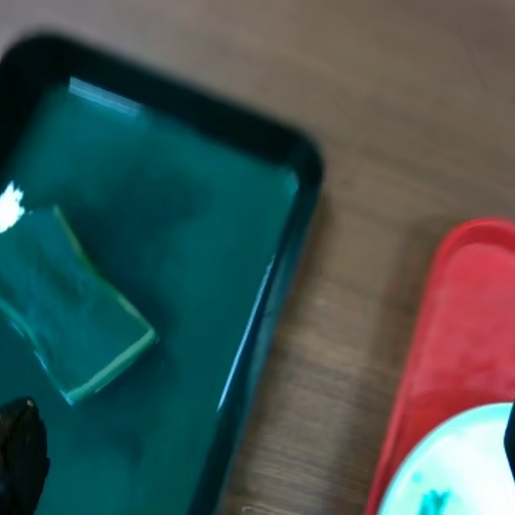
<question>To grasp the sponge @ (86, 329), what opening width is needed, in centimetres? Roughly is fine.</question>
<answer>5 cm.</answer>
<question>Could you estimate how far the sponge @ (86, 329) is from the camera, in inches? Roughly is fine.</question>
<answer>9 in.</answer>
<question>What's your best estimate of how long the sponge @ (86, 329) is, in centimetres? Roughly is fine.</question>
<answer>9 cm.</answer>
